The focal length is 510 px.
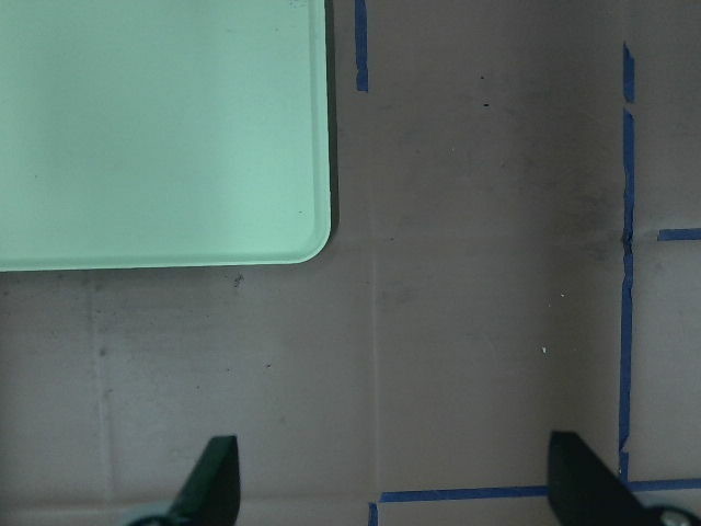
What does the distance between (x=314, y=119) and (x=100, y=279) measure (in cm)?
23.7

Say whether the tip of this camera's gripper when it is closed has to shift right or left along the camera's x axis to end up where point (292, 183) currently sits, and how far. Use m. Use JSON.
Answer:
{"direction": "left", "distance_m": 0.064}

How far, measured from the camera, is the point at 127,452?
1.512 ft

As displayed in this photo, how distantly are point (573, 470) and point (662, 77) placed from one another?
0.443 metres

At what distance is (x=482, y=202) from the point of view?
45.4cm

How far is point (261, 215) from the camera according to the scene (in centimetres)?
45.0

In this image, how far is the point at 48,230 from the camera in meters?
0.444

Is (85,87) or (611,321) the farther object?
(611,321)

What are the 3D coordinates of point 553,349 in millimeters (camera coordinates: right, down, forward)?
(184, 77, 465)

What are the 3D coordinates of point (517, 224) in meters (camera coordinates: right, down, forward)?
(0.148, -0.036, 0.456)

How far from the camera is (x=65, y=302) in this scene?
450mm

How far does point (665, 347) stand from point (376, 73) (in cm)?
36.2

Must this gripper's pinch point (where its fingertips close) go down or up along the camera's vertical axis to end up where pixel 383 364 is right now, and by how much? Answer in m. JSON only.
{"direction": "down", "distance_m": 0.033}

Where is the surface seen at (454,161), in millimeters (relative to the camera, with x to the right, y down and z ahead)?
(90, -91, 451)

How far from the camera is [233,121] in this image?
1.454 feet

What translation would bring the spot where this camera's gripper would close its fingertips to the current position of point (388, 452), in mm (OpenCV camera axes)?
(21, 115, 308)

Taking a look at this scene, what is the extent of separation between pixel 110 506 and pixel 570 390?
435mm

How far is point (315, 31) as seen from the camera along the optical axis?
439mm

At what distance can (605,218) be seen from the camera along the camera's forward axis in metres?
0.456

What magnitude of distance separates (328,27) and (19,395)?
0.426 meters

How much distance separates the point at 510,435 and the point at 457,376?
0.248 feet

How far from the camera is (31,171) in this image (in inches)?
17.31

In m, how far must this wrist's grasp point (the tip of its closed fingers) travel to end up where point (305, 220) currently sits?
0.312
